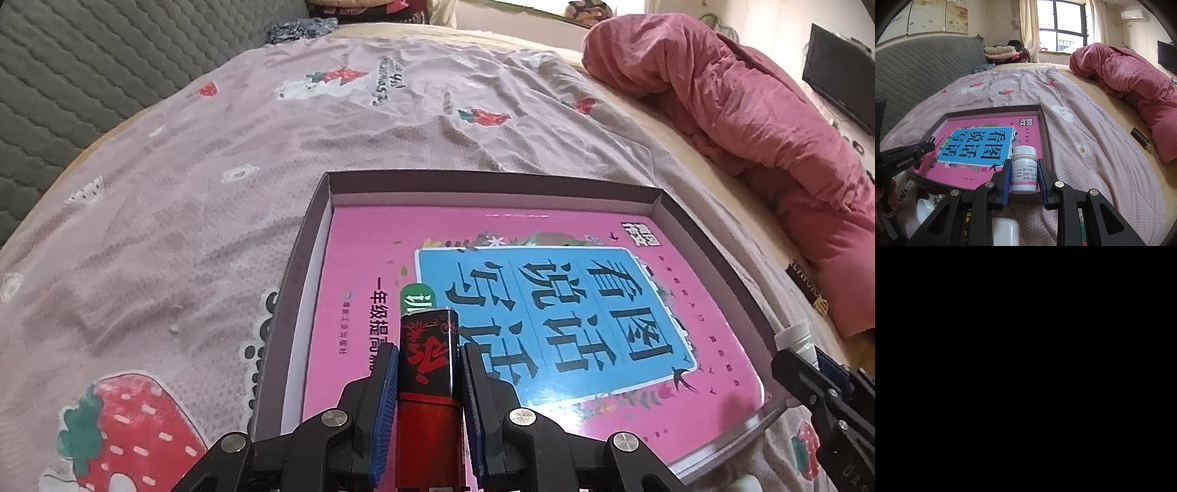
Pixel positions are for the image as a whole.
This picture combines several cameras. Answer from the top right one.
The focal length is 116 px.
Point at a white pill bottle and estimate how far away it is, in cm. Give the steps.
Location: (1024, 170)
Edges: (1011, 169), (1037, 170)
Size in the image = √((1037 - 1011)² + (170 - 169)²) = 26 px
Physical size ≈ 2.4 cm
Depth = focal length × physical size / size in the image = 116 × 2.4 / 26 = 10.7 cm
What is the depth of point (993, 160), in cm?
19.4
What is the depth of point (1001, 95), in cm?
45.2
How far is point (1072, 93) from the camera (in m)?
0.390
